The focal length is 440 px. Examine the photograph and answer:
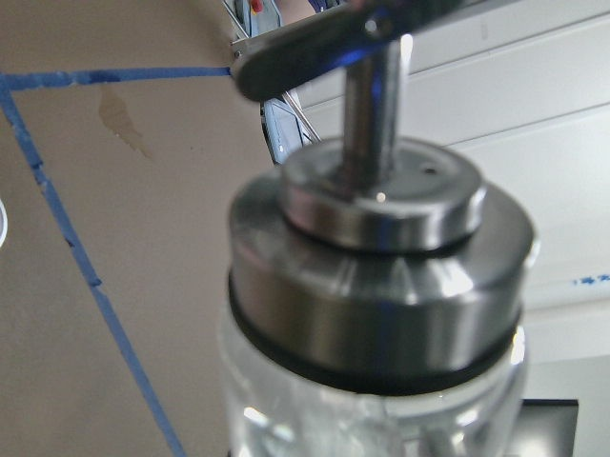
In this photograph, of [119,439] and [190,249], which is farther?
[190,249]

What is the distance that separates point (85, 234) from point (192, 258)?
11.8 centimetres

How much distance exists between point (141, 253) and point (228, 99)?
0.923ft

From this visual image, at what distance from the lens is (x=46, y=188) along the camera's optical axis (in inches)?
10.30

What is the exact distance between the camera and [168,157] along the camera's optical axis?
0.393 metres

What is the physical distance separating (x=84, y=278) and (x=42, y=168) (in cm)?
7.1

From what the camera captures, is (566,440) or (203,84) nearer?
(203,84)

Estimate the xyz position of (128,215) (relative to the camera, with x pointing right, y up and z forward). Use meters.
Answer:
(-0.131, 0.008, 0.325)

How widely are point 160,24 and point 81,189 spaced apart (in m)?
0.226

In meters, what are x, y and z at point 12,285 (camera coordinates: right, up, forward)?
(-0.152, -0.030, 0.228)

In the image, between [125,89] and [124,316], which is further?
[125,89]

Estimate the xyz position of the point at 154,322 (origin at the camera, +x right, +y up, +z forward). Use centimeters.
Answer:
(-11.2, -7.0, 32.6)

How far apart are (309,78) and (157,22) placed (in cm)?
29.6

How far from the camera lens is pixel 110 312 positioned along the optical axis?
288 millimetres

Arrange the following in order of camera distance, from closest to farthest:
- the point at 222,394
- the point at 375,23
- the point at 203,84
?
the point at 375,23, the point at 222,394, the point at 203,84

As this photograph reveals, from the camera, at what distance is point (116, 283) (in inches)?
11.77

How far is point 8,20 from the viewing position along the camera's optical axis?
261mm

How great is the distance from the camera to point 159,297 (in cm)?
33.8

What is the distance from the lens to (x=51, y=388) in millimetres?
236

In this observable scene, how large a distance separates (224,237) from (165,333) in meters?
0.144

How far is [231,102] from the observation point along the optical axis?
55.3 cm

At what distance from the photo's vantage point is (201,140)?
45.8cm

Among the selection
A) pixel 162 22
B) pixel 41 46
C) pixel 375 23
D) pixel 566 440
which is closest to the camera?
pixel 375 23
